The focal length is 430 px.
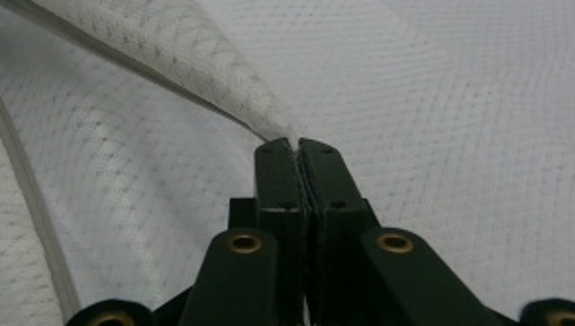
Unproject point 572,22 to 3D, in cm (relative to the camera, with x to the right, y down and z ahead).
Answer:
(17.5, -8.7, 27.2)

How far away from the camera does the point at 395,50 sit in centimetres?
22.9

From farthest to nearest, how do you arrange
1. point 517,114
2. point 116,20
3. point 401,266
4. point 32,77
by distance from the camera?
point 517,114, point 32,77, point 116,20, point 401,266

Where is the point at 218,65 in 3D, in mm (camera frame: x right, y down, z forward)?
(-19, -26, 113)

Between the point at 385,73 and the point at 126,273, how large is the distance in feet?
0.503

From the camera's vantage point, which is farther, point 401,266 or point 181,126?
point 181,126

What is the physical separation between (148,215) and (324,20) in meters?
0.144

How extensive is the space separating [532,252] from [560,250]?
0.012 meters

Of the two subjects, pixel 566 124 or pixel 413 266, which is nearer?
pixel 413 266

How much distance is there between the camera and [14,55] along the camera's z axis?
0.570ft

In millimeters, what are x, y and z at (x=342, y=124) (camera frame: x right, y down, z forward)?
(25, -18, 196)

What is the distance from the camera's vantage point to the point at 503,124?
0.700 feet

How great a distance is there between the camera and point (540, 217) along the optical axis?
0.188 metres

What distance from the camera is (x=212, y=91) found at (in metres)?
0.115

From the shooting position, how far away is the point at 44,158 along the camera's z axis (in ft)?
0.513

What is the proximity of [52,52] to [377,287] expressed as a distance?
16.9 centimetres

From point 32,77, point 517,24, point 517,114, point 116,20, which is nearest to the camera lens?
point 116,20

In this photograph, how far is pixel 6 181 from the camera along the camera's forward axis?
15.2cm

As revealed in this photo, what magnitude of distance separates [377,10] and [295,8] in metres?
0.048

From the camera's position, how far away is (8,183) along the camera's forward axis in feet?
0.499

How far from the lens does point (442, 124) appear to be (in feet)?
0.677

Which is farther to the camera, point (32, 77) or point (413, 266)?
point (32, 77)
